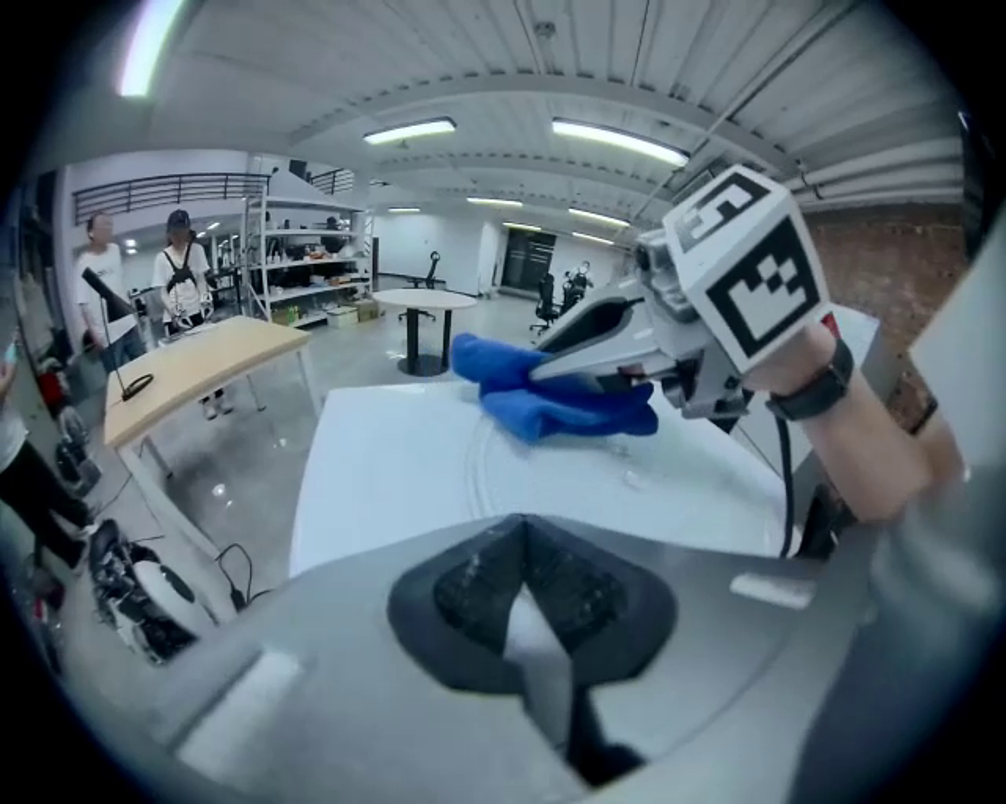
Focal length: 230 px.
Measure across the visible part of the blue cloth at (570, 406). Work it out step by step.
Real size ≈ 15.6 cm
Edges: (471, 381), (655, 428)
Apparent size = √((655 - 471)² + (428 - 381)²) = 190 px
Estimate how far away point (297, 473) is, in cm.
107.9
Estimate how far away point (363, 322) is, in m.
3.344
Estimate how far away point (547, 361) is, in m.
0.170
